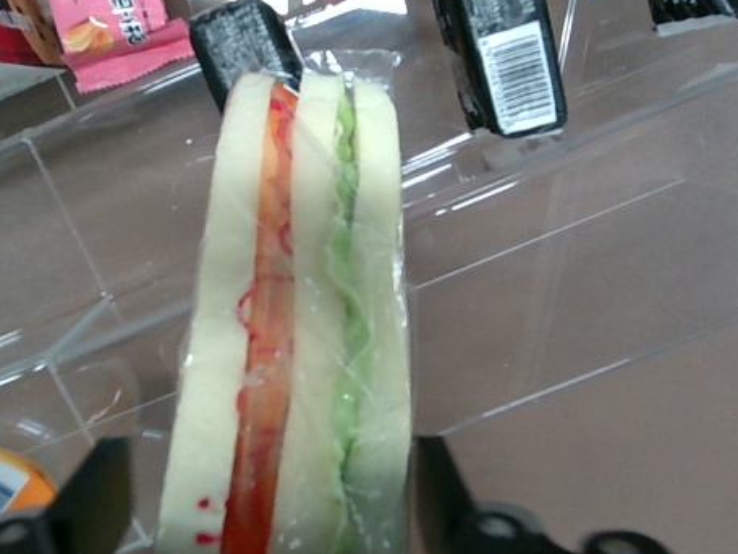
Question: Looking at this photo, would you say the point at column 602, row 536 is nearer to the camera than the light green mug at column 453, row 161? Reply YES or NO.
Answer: No light green mug in this image

